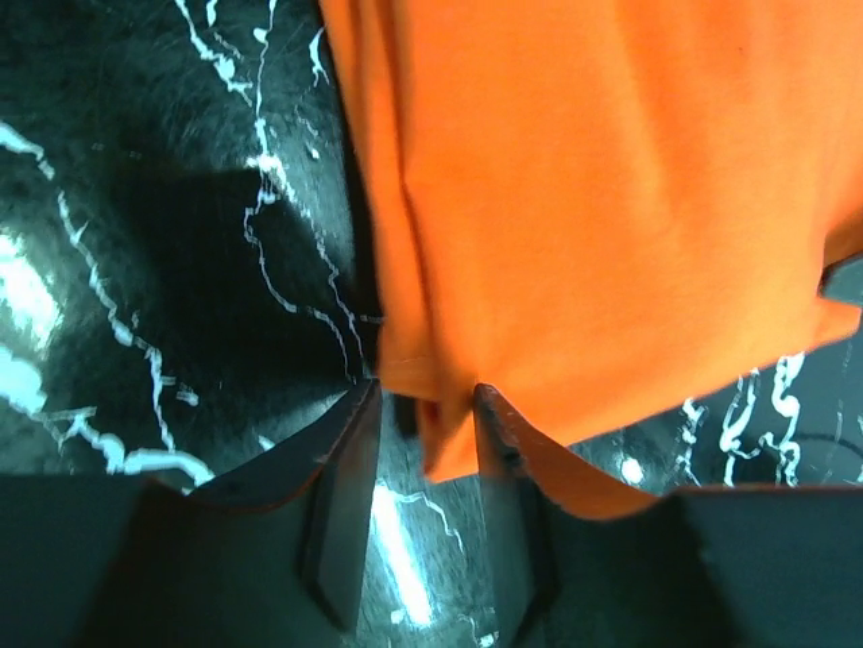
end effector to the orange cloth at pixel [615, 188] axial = 4 centimetres
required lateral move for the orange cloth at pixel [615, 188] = right
